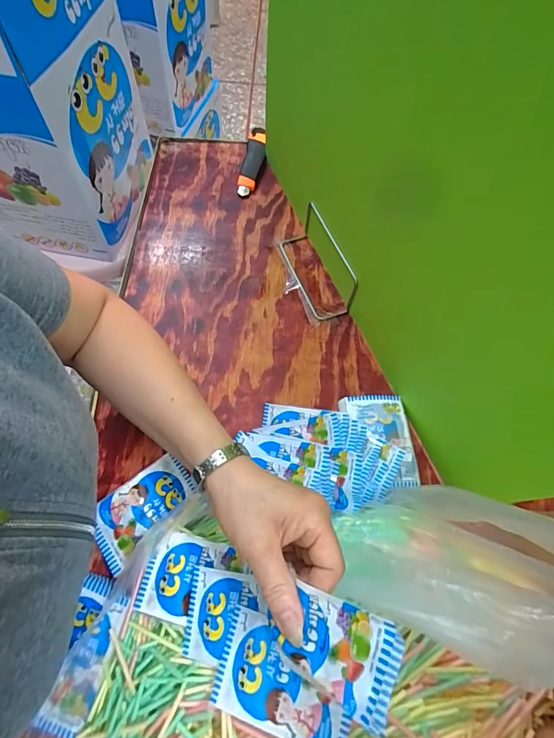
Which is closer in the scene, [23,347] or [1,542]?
[1,542]

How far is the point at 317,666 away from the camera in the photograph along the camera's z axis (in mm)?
257

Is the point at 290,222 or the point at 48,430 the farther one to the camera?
the point at 290,222

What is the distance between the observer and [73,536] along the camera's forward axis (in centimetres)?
26.4

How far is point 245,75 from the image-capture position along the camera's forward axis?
73.84 inches

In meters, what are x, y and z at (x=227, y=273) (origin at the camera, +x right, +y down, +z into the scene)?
(-0.076, -0.149, 0.579)

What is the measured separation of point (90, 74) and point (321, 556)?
2.516ft

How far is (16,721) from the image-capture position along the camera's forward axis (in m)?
0.223

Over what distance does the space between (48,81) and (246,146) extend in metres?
0.325

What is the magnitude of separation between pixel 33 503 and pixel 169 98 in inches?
43.30

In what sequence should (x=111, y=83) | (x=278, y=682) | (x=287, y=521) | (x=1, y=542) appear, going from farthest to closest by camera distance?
(x=111, y=83) → (x=278, y=682) → (x=287, y=521) → (x=1, y=542)

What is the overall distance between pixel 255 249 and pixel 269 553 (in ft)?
1.467

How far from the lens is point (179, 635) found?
0.379 metres

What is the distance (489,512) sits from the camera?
1.061ft

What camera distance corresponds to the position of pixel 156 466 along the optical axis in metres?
0.442

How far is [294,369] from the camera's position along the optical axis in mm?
526

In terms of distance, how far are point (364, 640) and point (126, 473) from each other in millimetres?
314

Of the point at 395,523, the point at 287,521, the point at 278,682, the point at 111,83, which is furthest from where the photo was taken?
the point at 111,83

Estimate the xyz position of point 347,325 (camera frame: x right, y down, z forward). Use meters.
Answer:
(0.098, -0.067, 0.554)

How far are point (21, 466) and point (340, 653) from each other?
21.6 cm

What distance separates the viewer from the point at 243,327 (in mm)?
546

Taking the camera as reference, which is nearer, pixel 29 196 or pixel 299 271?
pixel 299 271

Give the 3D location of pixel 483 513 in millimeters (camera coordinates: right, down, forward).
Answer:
(159, 108, 328)
